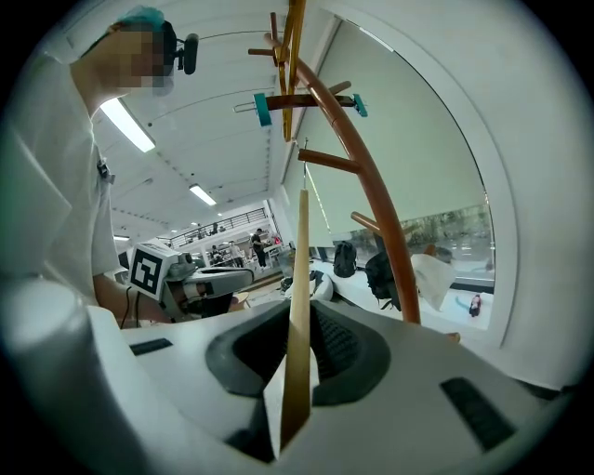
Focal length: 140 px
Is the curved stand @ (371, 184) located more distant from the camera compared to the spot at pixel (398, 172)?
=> No.
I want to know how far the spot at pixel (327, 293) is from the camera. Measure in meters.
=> About 1.76 metres.
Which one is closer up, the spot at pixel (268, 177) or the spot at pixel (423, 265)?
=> The spot at pixel (423, 265).
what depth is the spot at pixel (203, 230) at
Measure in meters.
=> About 5.10 metres.
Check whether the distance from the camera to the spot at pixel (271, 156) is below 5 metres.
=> Yes.
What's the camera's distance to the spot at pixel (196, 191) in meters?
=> About 2.57 metres.
